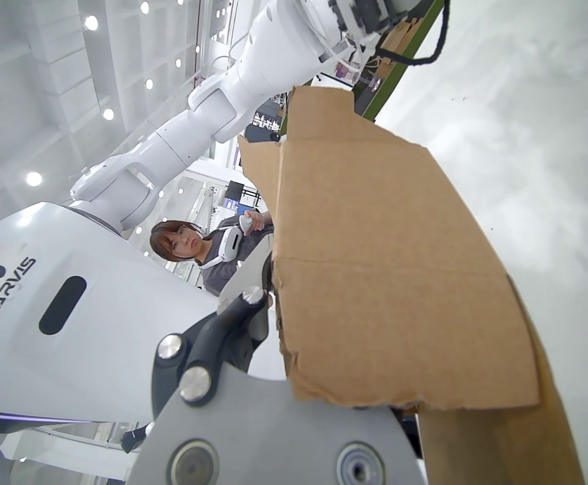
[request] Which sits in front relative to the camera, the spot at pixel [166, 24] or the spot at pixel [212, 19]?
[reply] the spot at pixel [166, 24]
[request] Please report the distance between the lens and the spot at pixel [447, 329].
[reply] 0.06 m
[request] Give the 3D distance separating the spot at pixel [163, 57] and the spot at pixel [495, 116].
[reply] 6.80 m
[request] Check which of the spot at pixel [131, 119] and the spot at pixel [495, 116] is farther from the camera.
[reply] the spot at pixel [131, 119]
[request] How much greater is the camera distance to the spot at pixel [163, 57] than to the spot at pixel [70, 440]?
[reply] 1.77 m
